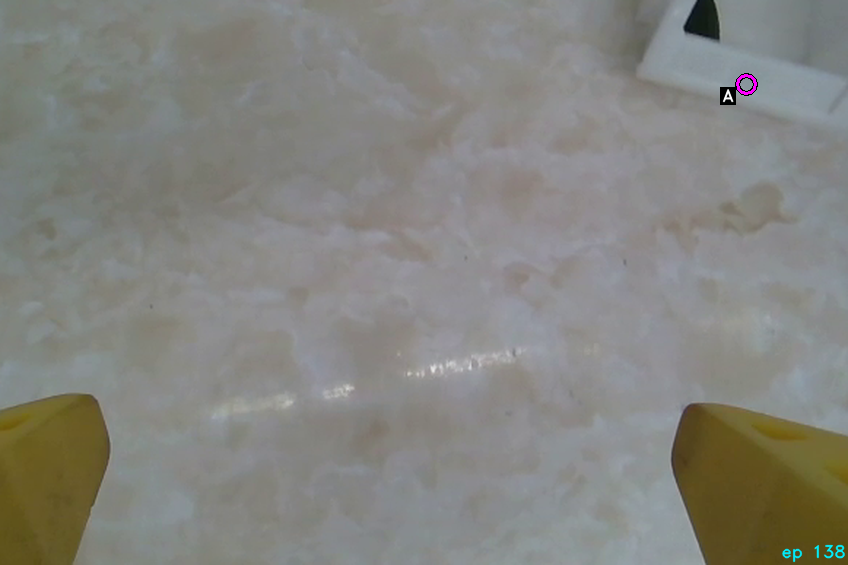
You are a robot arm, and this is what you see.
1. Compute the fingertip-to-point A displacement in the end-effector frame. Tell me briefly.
To get to point A: 7.8 inches right, 0.0 inches up and 9.8 inches forward.
